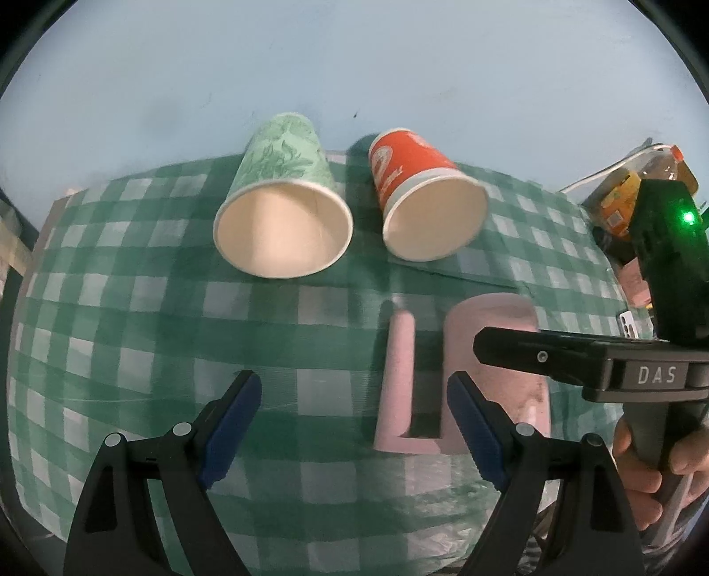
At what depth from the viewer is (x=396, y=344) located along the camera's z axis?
0.596ft

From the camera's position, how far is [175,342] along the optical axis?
16.0 cm

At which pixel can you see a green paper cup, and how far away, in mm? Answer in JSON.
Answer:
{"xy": [284, 221], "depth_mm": 200}

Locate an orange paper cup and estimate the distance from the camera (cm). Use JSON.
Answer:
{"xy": [426, 203], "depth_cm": 20.7}

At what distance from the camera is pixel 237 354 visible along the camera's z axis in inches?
6.58

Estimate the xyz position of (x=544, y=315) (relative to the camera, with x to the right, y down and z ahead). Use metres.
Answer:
(0.202, 0.018, 0.234)

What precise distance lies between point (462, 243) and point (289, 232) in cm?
14.3

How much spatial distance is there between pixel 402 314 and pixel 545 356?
4.59 inches

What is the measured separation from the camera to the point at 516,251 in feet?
0.864

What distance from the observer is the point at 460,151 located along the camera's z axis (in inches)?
11.26

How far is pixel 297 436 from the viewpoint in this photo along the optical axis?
154 mm

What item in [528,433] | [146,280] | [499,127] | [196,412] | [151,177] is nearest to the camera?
[528,433]

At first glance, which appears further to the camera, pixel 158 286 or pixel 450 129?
pixel 450 129

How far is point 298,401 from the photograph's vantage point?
163 millimetres

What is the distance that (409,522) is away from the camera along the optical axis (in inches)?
5.47

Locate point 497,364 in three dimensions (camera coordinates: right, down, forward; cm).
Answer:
(6.9, 3.2, 11.4)

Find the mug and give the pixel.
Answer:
(500, 373)

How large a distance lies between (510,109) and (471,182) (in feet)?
0.595

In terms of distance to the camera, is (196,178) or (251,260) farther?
(196,178)

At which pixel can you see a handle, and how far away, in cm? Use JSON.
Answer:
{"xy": [397, 381], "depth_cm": 16.7}

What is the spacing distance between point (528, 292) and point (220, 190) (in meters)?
0.324
